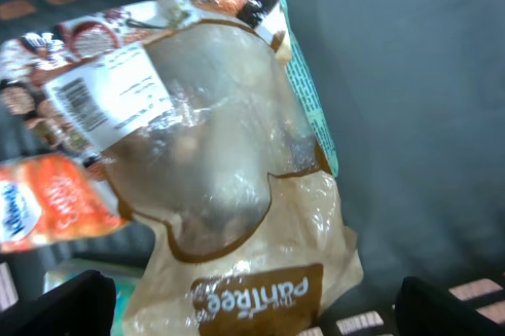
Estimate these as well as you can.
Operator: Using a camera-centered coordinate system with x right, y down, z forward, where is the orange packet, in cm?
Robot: [-11.6, 2.2, 19.0]
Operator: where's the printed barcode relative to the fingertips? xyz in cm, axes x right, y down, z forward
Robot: [-7.6, -6.1, 6.0]
